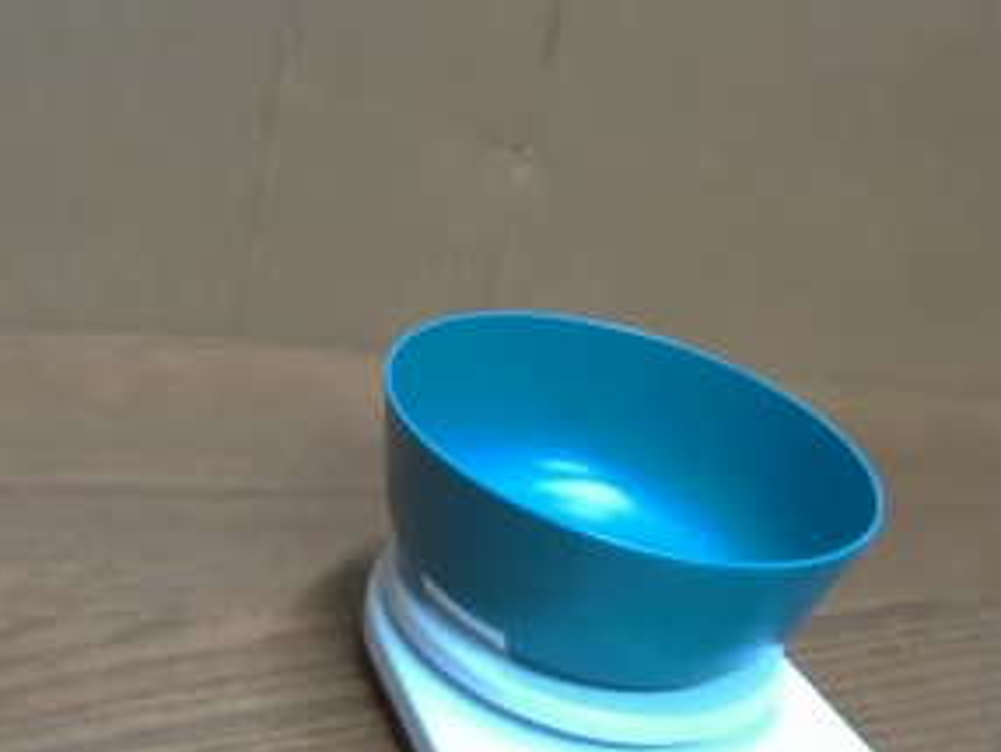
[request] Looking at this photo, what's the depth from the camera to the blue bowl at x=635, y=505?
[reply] The blue bowl at x=635, y=505 sits about 45.1 cm away.
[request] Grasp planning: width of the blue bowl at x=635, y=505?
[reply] My estimate is 13.4 cm.
